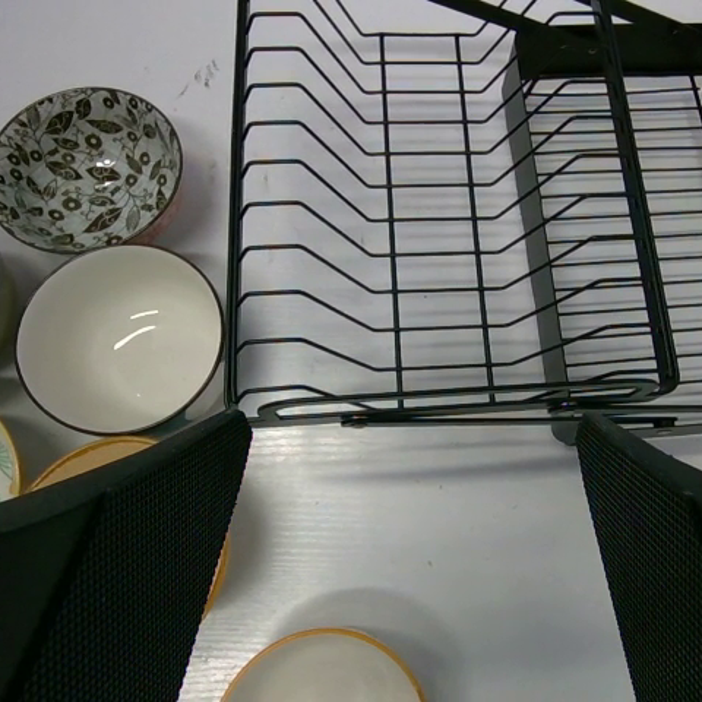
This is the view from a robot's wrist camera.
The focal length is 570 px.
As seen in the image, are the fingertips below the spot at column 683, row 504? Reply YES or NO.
NO

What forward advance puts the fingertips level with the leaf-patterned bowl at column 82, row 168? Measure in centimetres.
26.5

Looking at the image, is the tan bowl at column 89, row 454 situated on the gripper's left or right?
left

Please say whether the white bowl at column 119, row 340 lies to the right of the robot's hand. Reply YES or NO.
NO

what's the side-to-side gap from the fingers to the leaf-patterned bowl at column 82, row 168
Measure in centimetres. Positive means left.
24.2

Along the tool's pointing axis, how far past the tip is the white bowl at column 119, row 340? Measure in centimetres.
15.4

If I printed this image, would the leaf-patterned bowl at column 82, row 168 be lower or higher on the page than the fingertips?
higher

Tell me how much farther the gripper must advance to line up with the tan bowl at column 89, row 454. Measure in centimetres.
6.8

